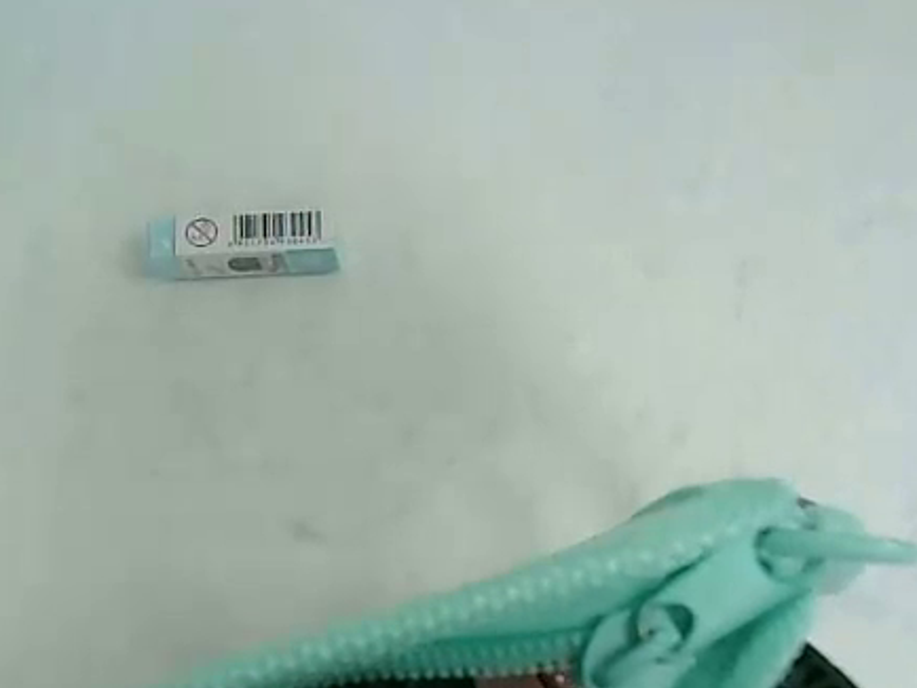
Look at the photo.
To slide the eraser horizontally in the image until it touches the zip slider, which way does the eraser move, left or right?
right
A tight bounding box around the eraser must grow to also include the zip slider. Which side edge has to be pushed outward, the right or left one?
right
Would the zip slider need a longer hook than the eraser to pull it in to the camera?
no
Would the eraser need a longer hook than the zip slider to pull it in to the camera?
yes
